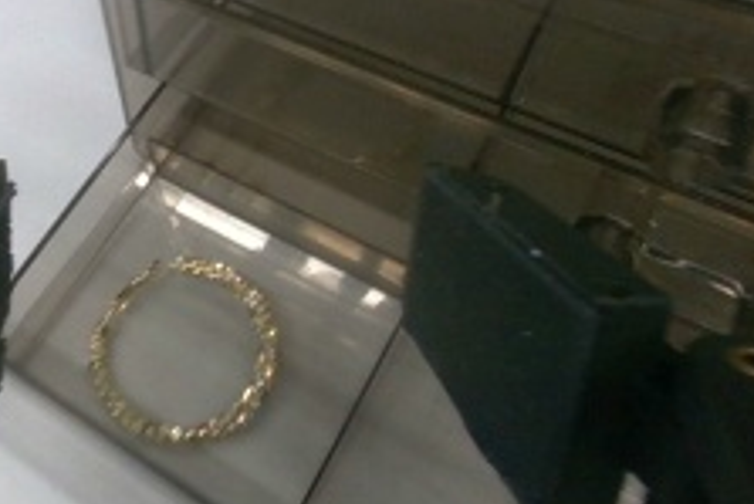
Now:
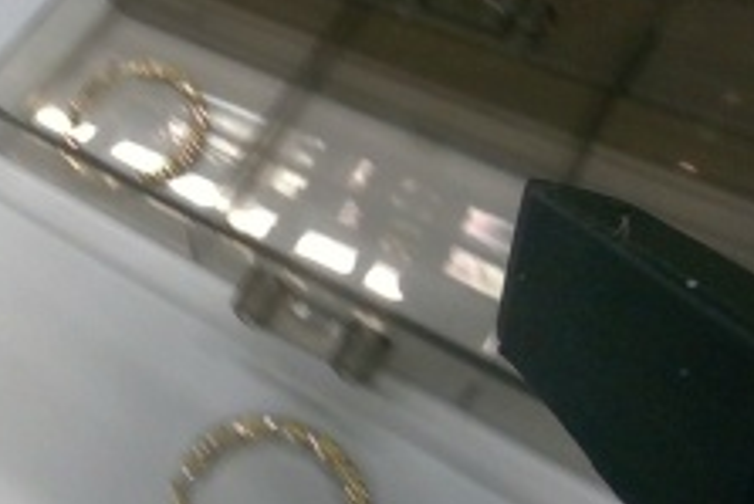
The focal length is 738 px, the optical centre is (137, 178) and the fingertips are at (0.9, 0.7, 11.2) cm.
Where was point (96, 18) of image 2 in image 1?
[127, 186]
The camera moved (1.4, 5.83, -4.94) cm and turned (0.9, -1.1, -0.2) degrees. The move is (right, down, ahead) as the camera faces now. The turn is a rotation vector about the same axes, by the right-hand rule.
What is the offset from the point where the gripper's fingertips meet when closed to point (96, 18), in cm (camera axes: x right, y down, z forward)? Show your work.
Match in image 1: (127, 186)
Lens distortion: small
Corrected for the turn = (127, 186) rotated by (-0.9, 1.1, 0.2) degrees = (141, 198)
Disparity in y = 198 − 18 = 180 px
Pixels from centre = 198 − 178 = 20 px
Depth = (focal length × move down − pixels from centre × move ahead) ÷ disparity = (738 × 5.83 − 20 × (-4.94)) ÷ 180 = (4302.54 − (-98.8)) ÷ 180 = 4401.34 ÷ 180 = 24.5 cm
Right of the camera = (x − centre x) × depth ÷ focal length = (96 − 137) × 24.5 ÷ 738 = -1.4 cm
Down from the camera = (y − centre y) × depth ÷ focal length = (18 − 178) × 24.5 ÷ 738 = -5.3 cm
Offset = (right, down, depth) − fingertips = (-1.4, -5.3, 24.5) − (0.9, 0.7, 11.2) = (-2.3, -6.0, 13.3) cm
Is that point where the fingertips would close? no
